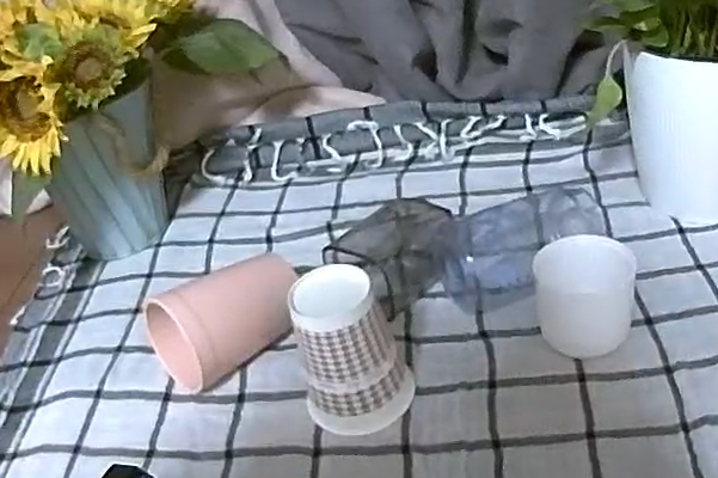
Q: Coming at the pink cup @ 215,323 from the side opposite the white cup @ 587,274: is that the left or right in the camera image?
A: Left
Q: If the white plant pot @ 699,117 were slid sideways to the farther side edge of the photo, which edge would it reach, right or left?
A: Left
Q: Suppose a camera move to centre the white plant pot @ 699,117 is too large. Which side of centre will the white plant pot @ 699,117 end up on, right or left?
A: Left
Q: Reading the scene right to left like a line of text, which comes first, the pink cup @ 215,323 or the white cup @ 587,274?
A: The white cup
